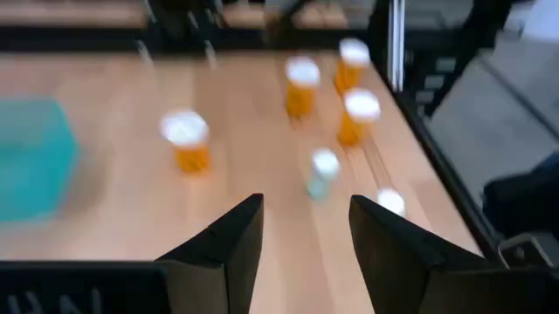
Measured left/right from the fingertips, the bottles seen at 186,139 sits 4.4 in to the left.
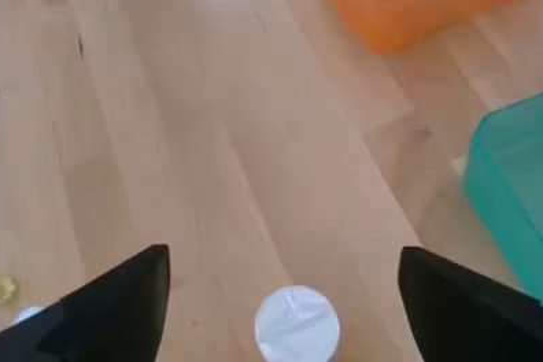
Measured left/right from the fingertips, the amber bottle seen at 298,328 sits 0.6 in to the right.
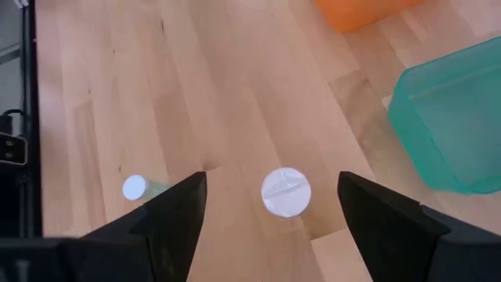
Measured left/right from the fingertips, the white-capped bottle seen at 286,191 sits 0.9 in to the right.
